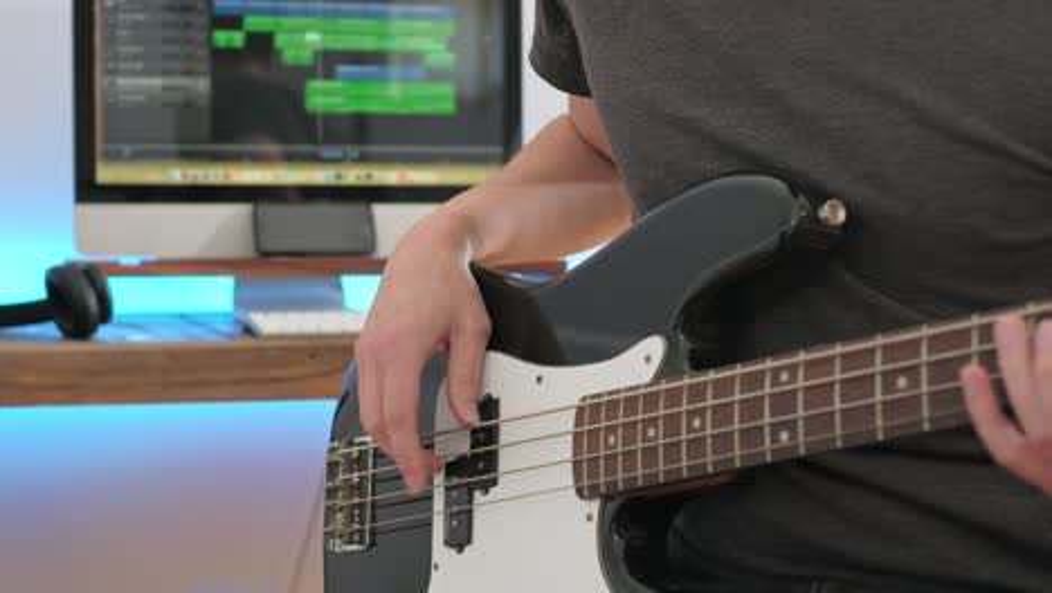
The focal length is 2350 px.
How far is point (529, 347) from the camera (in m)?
1.753
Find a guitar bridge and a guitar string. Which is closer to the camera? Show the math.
Guitar bridge: at (349, 495), depth ~ 192.8 cm
Guitar string: at (749, 369), depth ~ 151.7 cm
Comparison: 151.7 < 192.8
Closer: guitar string
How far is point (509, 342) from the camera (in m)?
1.777
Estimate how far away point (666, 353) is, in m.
1.617
